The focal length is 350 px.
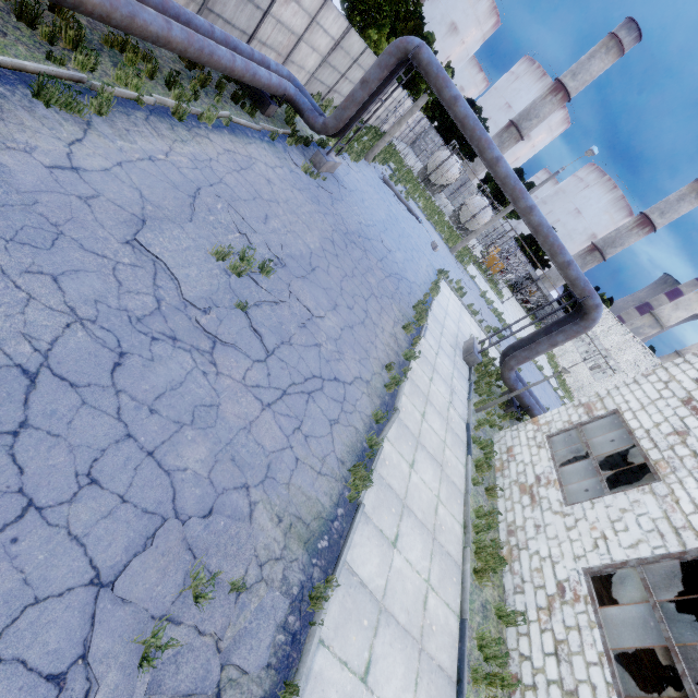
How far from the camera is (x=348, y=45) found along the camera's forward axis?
18.2 m

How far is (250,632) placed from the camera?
153 inches

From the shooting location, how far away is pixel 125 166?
6.24 metres

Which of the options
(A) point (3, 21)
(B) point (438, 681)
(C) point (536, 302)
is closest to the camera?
(B) point (438, 681)

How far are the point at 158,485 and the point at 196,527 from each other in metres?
0.65

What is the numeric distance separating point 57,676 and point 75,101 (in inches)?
306

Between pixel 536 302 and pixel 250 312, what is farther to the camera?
pixel 536 302

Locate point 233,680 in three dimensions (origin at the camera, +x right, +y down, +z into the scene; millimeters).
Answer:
(-1180, 3394, 3578)

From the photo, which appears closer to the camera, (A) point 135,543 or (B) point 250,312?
(A) point 135,543

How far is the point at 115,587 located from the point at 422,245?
69.0 feet

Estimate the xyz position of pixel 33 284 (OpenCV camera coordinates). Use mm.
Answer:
(-3725, -766, 4117)

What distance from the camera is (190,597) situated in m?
3.66

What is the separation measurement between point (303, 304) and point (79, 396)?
4.90 meters

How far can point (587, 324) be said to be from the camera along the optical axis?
43.1 feet

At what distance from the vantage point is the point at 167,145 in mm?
7469

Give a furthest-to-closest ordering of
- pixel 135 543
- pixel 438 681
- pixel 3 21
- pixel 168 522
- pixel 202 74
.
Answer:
pixel 202 74, pixel 3 21, pixel 438 681, pixel 168 522, pixel 135 543

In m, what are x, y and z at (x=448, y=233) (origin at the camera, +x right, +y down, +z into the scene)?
(8.62, -9.94, 30.14)

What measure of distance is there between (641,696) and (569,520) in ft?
21.1

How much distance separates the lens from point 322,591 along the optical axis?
473cm

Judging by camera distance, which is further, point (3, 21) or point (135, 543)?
point (3, 21)

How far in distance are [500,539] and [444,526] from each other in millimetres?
2117

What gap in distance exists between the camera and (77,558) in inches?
126

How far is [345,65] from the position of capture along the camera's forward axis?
64.8 ft
